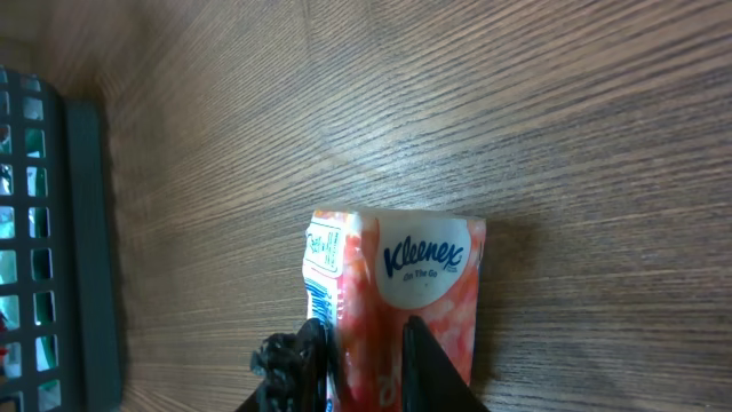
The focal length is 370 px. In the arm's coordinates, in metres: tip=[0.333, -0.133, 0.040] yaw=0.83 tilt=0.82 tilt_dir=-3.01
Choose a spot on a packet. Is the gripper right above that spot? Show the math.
Packet: pixel (392, 259)
Spot straight below the gripper: (362, 338)
Gap right in the picture ≈ 0.012 m
Gap up in the picture ≈ 0.022 m
Picture right, in the arm's axes = (cos(yaw), sin(yaw)) = (cos(0.83), sin(0.83)) = (0.675, 0.738)
Picture up, in the arm's axes = (-sin(yaw), cos(yaw)) = (-0.738, 0.675)
Move = gap right · picture right + gap up · picture up = 0.012 · (0.675, 0.738) + 0.022 · (-0.738, 0.675) = (-0.008, 0.024) m
Target = tip + move = (0.333, -0.133) + (-0.008, 0.024) = (0.325, -0.109) m
Length of the move = √((-0.008)² + 0.024²) = 0.025 m
Lined up (within 0.02 m)? 0.025 ≥ 0.02, so no
